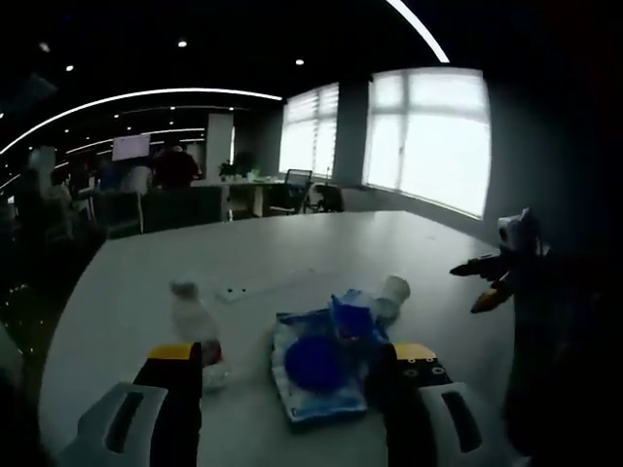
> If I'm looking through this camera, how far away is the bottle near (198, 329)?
Maybe 7.4 inches.
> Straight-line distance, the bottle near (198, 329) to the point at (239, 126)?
Best guess: 233.4 inches.
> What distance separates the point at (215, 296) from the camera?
It's about 17.2 inches away.
